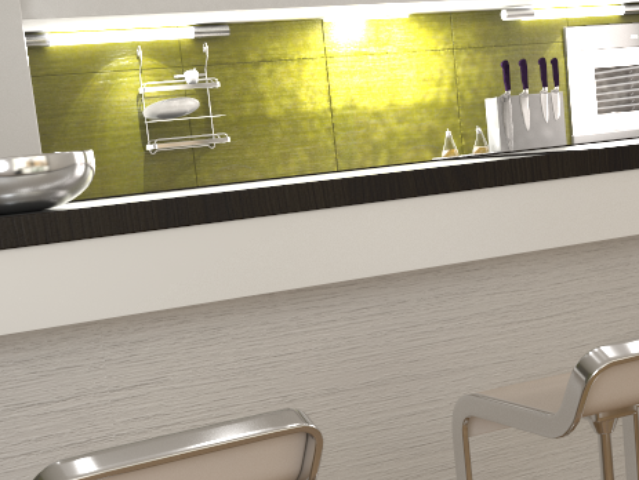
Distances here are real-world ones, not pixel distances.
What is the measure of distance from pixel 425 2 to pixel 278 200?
6.57 ft

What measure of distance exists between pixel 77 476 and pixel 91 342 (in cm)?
91

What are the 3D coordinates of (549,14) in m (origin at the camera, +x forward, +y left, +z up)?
(4.67, -0.87, 0.85)

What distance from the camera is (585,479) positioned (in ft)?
9.39

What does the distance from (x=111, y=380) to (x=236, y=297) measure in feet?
1.05

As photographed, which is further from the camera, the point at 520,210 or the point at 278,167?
the point at 278,167

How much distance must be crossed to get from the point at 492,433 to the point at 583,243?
0.50m

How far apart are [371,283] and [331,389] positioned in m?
0.24

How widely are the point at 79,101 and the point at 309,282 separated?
1877 millimetres

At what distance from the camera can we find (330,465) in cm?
258

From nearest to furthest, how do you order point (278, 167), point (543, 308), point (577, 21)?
1. point (543, 308)
2. point (278, 167)
3. point (577, 21)

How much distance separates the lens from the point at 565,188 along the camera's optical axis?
8.42 feet

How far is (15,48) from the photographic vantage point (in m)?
3.43

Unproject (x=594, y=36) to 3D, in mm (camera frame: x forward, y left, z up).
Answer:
(4784, -1069, 790)

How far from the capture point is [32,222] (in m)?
2.10

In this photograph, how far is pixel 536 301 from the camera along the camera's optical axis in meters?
2.79

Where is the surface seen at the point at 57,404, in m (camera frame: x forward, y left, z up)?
(2.34, 0.50, -0.31)

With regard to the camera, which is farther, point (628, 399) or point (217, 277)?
point (217, 277)

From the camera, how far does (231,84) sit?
13.7ft

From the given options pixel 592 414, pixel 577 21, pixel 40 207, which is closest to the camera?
pixel 592 414

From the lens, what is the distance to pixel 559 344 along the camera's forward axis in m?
2.82

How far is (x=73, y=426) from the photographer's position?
235 centimetres

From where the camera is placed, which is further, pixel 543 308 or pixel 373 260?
pixel 543 308
